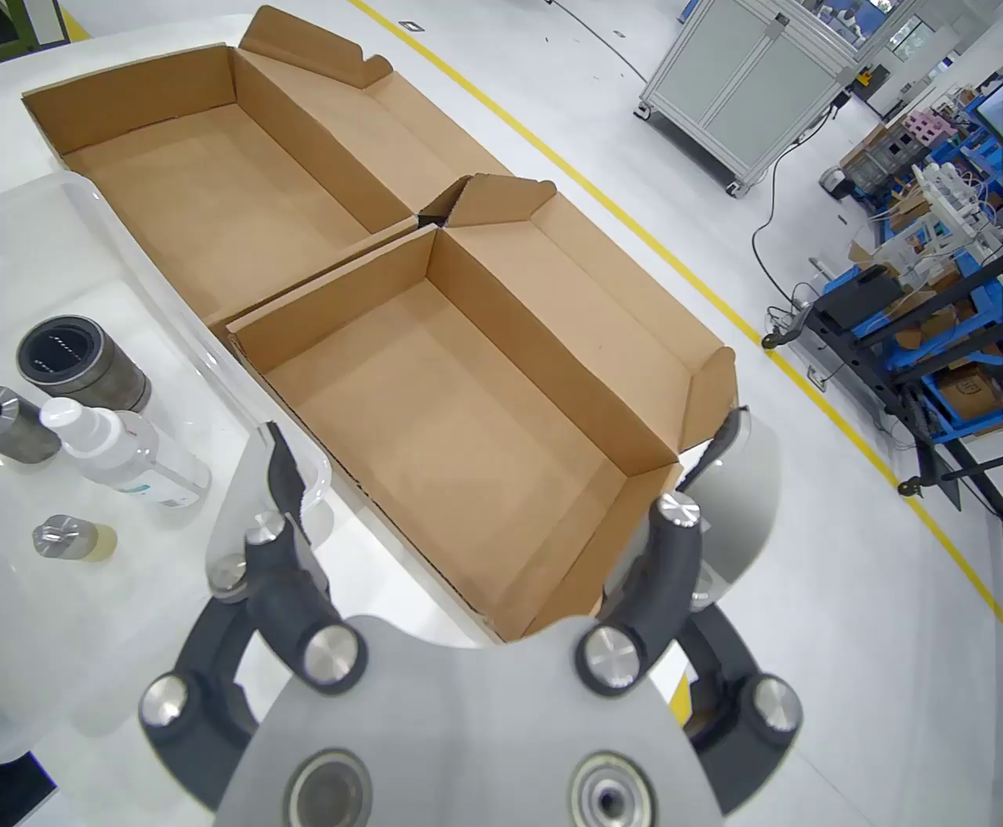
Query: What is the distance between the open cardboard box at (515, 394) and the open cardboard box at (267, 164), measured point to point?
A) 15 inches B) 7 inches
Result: A
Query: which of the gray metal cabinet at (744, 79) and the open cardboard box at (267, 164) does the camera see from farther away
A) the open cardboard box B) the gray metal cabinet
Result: B
